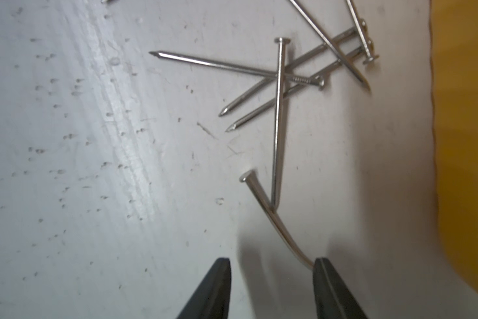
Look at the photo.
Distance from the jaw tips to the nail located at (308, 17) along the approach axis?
About 4.5 cm.
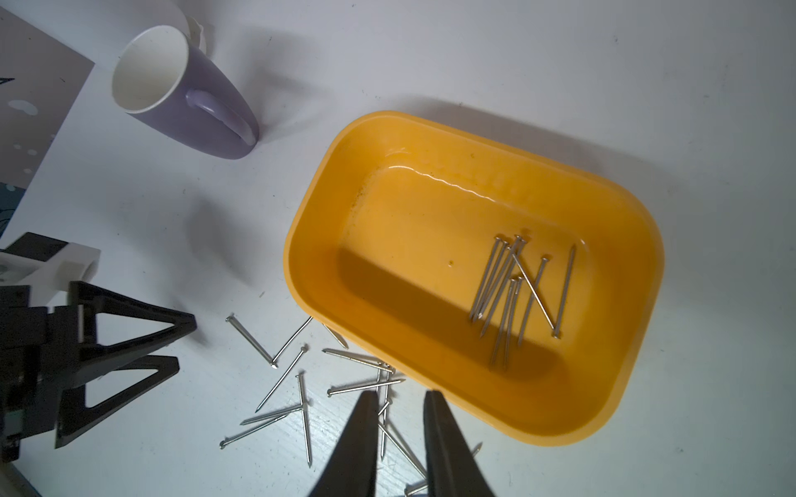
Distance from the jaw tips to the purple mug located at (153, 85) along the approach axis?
About 23.3 cm.
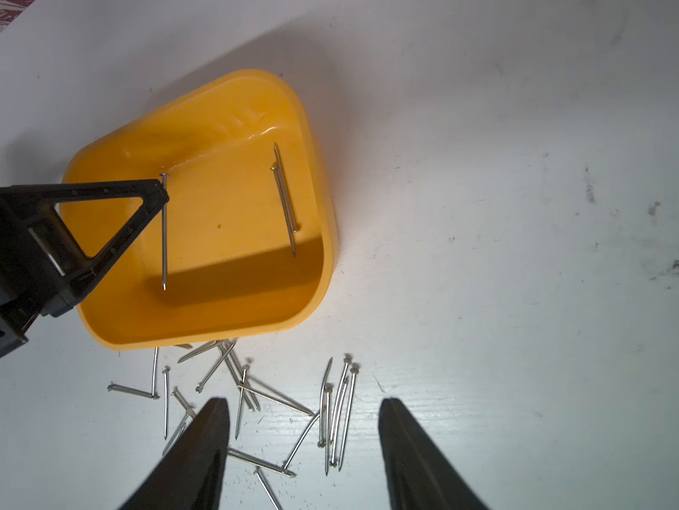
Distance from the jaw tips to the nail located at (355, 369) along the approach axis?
About 11.0 cm.
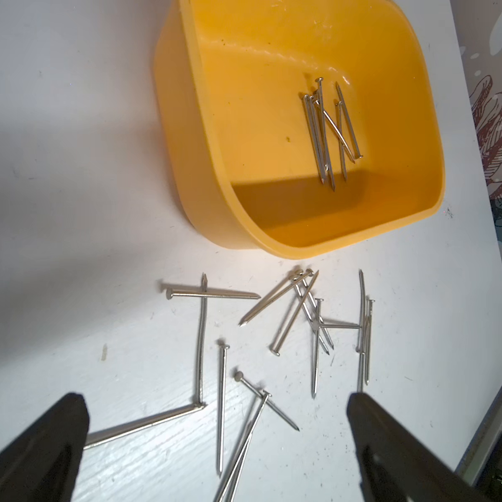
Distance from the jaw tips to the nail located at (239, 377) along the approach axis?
About 6.7 cm.
